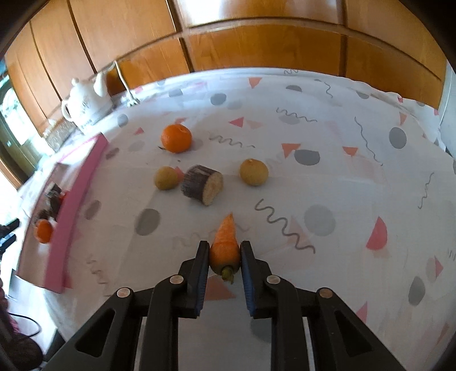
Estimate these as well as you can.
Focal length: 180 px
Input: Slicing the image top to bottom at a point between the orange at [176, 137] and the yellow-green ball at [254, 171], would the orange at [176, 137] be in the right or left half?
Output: left
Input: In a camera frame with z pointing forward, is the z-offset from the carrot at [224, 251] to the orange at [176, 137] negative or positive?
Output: positive
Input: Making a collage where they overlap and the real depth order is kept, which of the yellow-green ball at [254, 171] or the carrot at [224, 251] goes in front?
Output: the carrot
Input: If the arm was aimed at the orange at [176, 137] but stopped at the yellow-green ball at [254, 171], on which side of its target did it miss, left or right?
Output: right
